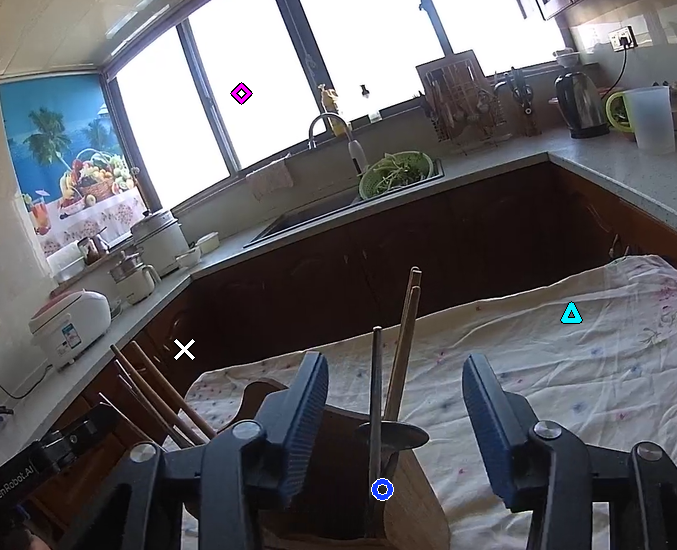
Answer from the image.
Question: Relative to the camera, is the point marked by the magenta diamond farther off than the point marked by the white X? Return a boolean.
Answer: True

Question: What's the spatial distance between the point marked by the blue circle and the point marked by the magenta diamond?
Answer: Around 2.08 metres.

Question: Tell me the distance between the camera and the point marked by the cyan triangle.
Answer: Looks like 0.37 metres.

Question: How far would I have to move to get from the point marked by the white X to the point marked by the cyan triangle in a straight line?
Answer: Roughly 1.30 metres.

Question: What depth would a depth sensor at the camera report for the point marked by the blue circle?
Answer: It's about 0.16 metres away.

